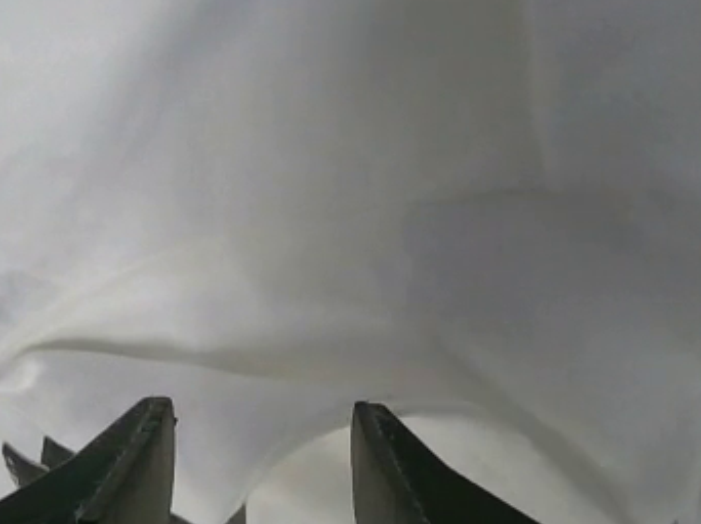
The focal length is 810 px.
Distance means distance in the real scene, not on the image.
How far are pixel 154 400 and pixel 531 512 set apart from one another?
0.083m

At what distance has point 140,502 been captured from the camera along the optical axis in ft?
0.347

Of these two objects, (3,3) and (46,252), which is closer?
(3,3)

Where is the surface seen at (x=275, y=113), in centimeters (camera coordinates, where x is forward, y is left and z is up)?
(15.9, 1.5, 2.9)

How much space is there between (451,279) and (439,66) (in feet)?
0.130

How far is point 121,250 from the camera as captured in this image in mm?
189

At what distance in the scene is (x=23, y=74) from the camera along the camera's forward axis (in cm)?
18.3

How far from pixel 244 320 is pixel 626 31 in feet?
0.327

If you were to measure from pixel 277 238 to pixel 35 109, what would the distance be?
0.224 ft

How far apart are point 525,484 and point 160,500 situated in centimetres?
7.8

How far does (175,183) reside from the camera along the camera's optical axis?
0.574 ft

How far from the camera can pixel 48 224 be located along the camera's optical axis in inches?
7.73

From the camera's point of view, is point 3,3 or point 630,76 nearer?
point 630,76

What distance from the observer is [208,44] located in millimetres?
159

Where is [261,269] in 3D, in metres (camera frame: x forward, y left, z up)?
(0.176, 0.020, -0.002)

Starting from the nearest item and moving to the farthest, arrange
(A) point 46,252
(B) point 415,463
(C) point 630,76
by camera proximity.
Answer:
(B) point 415,463, (C) point 630,76, (A) point 46,252

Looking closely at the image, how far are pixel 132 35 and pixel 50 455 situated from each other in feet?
0.497

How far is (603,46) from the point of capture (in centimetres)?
13.0

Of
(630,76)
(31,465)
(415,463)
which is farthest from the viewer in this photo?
(31,465)

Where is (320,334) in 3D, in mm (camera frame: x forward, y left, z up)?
(178, 7, -16)

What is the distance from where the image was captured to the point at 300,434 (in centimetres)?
19.0

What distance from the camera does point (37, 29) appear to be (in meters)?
0.174
